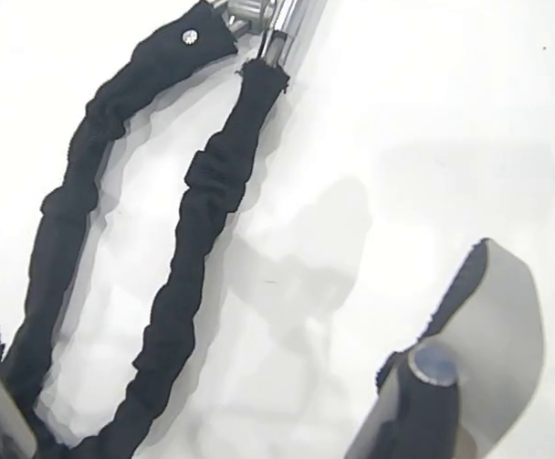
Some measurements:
camera to the point at (x=171, y=243) distance pls
Answer:
8.8 inches
Camera-to-point at (x=152, y=191) range?
Answer:
8.8 inches
Depth to the point at (x=449, y=376), please.
Answer:
3.3 inches
distance camera the point at (x=502, y=119)
Answer:
8.3 inches
How much distance separates the camera from the point at (x=351, y=178)?
Answer:
8.6 inches
Could you tell me how far apart the point at (x=152, y=191) and the point at (x=351, y=178) really are?
Answer:
3.9 inches
The point at (x=293, y=406) from the point at (x=171, y=243), distance?
Answer:
4.1 inches
